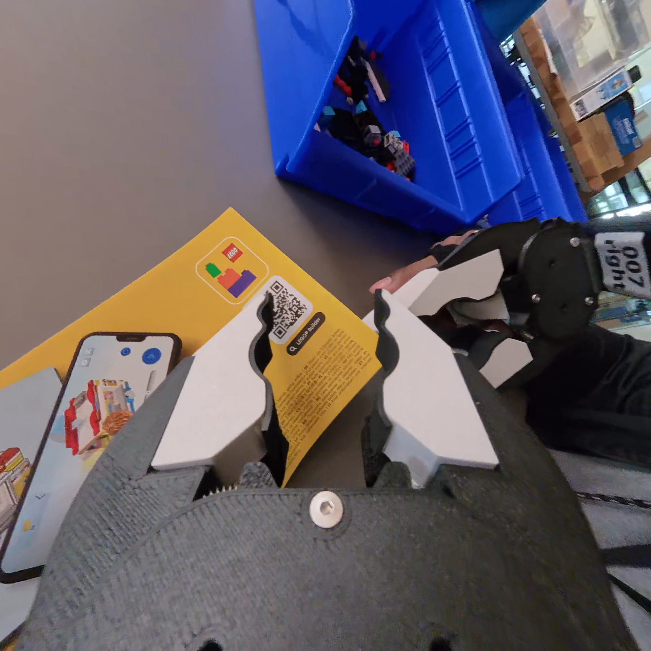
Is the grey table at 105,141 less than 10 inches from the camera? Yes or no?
Yes
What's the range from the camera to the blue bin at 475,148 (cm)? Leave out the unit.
27.4
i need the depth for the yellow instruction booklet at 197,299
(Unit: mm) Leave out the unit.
147
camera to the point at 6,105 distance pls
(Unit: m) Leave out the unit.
0.119
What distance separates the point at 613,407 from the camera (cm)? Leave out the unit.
31.8
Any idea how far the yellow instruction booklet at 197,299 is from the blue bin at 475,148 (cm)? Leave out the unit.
30.2
